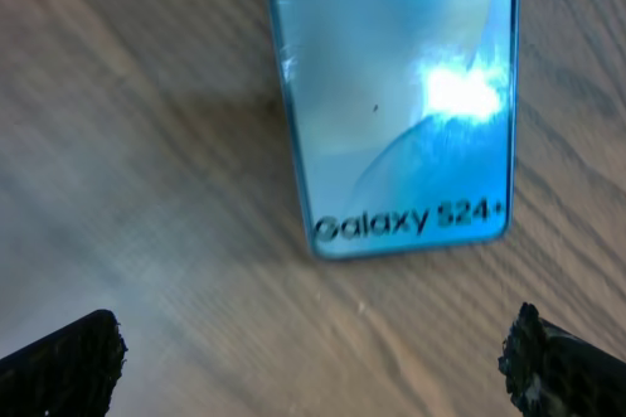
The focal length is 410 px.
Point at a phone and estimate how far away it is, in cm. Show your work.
Pixel: (397, 32)
Edge pixels: (286, 110), (514, 110)
Size in the image = 514 − 286 = 228 px
True size ≈ 7.7 cm
Depth = focal length × true size / size in the image = 410 × 7.7 / 228 = 13.8 cm
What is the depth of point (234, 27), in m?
0.135
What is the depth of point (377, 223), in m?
0.152
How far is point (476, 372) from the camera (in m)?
0.190
